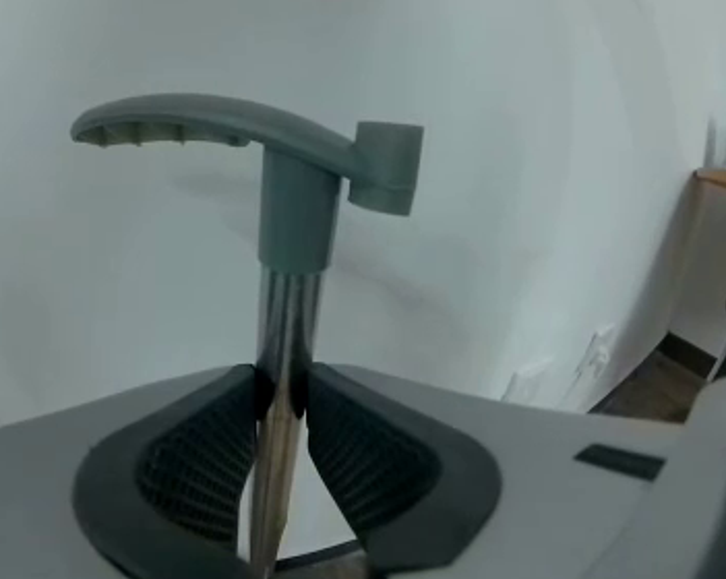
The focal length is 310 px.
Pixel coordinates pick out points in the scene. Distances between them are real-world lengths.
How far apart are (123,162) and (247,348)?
0.146 metres

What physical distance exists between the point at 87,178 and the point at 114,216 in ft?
0.085

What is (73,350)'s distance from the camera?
151mm

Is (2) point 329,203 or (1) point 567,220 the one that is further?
(1) point 567,220

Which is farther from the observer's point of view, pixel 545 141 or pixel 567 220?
pixel 567 220

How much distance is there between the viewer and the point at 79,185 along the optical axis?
11.5cm

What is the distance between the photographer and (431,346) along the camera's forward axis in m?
0.304

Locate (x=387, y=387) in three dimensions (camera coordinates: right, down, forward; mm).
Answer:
(8, 30, 99)

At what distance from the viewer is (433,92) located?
189mm

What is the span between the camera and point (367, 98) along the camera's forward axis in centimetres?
17.0

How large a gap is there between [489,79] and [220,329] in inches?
10.68

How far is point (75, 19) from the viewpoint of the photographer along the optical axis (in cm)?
7.3

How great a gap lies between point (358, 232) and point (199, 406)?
6.18 inches

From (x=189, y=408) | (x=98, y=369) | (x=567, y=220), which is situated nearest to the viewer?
(x=189, y=408)

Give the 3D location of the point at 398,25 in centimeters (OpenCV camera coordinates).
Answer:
(3.1, -16.3, 15.6)

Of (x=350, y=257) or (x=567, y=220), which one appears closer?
(x=350, y=257)

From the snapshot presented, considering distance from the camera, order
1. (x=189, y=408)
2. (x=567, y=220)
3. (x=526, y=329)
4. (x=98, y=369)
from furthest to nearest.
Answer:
1. (x=526, y=329)
2. (x=567, y=220)
3. (x=98, y=369)
4. (x=189, y=408)

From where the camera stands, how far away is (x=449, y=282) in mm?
277

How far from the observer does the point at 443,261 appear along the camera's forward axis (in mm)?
263

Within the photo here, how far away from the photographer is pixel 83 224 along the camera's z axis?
0.125m

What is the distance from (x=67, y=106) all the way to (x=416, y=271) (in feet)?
0.849

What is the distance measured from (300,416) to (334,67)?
179 mm

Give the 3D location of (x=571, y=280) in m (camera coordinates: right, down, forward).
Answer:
(0.279, -0.002, 0.403)
